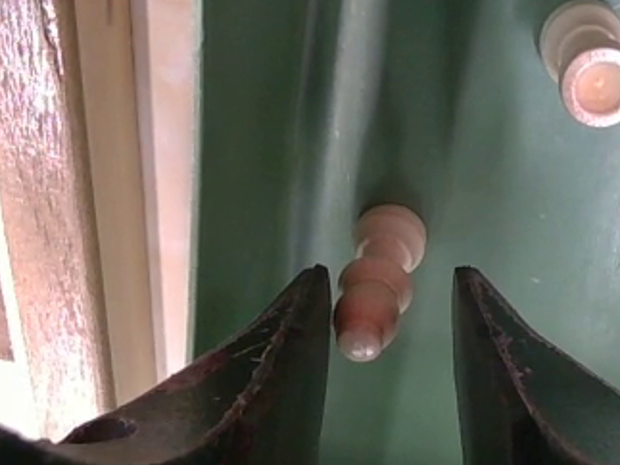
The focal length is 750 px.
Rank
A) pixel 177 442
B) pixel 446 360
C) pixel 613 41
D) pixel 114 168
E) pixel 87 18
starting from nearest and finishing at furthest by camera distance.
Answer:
pixel 177 442
pixel 613 41
pixel 87 18
pixel 114 168
pixel 446 360

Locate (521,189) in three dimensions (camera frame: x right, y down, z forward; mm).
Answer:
(46, -9, 161)

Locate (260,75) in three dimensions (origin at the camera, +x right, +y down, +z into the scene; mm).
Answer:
(-8, -27, 132)

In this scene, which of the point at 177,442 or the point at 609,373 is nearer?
the point at 177,442

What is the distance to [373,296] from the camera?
146 mm

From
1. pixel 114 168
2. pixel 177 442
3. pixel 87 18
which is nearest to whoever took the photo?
pixel 177 442

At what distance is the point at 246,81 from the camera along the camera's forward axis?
0.124 m

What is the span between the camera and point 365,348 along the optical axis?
14.2 centimetres

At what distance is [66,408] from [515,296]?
0.109 metres

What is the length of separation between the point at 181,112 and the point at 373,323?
0.066 m

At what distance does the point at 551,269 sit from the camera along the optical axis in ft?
0.553

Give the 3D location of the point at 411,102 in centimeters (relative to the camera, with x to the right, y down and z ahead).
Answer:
(2.2, -2.7, 15.7)

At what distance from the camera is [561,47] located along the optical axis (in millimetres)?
132

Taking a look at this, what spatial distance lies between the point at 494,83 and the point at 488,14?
0.048ft

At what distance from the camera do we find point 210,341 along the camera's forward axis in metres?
0.132

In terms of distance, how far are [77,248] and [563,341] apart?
0.368ft

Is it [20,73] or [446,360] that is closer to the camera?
[20,73]

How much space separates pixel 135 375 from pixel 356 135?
0.271ft

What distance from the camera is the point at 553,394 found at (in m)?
0.084

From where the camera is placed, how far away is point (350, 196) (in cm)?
17.1

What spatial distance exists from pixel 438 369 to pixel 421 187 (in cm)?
5.1

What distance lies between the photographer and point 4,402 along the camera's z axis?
193 mm

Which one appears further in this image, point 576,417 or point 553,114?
point 553,114
